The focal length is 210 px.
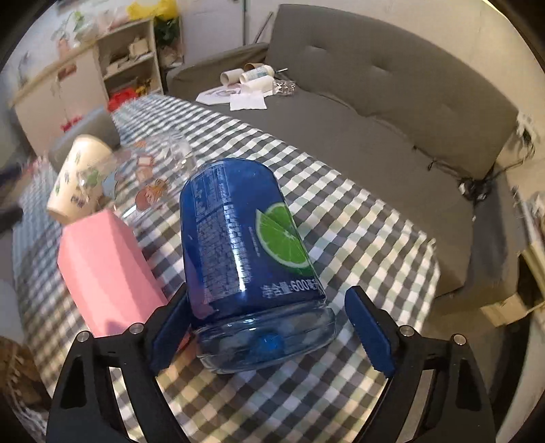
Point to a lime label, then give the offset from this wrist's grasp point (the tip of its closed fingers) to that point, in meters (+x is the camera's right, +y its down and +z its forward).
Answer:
(245,259), offset (-0.012, -0.025, -0.048)

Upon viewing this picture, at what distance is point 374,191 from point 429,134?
1.429 ft

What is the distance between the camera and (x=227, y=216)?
9.0cm

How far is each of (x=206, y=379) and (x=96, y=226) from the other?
117mm

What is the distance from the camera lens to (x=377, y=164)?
543 mm

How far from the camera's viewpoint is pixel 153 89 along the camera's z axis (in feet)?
4.386

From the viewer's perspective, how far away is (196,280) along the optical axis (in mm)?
84

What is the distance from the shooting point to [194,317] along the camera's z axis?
0.081 metres

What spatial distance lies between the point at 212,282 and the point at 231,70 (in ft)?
3.475

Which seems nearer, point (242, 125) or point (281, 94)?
point (242, 125)

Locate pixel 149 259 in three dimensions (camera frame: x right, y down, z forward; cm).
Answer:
(-9.8, 2.4, 14.6)

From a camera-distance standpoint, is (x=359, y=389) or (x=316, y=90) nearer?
(x=359, y=389)

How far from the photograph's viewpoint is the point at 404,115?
0.606 m

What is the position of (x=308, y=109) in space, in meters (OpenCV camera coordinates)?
(0.134, -0.444, 0.683)

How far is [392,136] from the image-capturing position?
2.097 ft

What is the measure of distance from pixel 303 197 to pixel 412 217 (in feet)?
1.423

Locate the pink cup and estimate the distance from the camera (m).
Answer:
[106, 268], 0.084 m

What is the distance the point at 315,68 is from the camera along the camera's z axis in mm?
716

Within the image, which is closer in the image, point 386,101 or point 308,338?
point 308,338
